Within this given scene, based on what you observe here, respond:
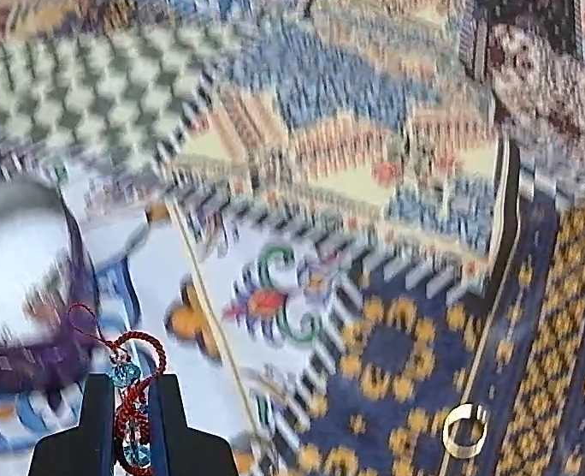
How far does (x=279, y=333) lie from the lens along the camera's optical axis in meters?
0.22

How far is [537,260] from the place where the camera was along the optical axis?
8.99 inches

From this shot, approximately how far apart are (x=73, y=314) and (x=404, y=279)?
0.14m

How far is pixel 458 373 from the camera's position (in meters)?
0.21

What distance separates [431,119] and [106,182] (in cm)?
17.9

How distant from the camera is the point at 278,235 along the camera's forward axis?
0.24 metres

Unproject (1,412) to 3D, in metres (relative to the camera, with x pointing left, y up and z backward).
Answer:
(0.111, -0.070, -0.176)

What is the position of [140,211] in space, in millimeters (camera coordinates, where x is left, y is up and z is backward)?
(74, 13, -253)

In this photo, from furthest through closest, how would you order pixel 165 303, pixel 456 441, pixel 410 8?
pixel 410 8 > pixel 165 303 > pixel 456 441

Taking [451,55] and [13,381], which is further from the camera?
[451,55]

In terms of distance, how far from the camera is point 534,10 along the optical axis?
0.53m

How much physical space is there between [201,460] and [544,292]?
0.625 ft

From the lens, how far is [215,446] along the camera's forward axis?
0.09 m

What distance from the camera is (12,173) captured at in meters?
0.27

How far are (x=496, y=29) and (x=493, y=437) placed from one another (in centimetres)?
46.1

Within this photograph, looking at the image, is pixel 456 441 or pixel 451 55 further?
pixel 451 55

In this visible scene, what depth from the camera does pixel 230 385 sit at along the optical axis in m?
0.20

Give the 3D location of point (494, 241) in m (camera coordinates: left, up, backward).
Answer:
(-0.093, -0.001, -0.227)

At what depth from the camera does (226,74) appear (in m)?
0.29

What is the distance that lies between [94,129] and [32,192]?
0.07m

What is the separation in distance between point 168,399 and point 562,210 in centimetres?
22.3

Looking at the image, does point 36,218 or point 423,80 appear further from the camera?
point 423,80

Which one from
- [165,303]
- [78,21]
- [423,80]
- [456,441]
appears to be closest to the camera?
[456,441]
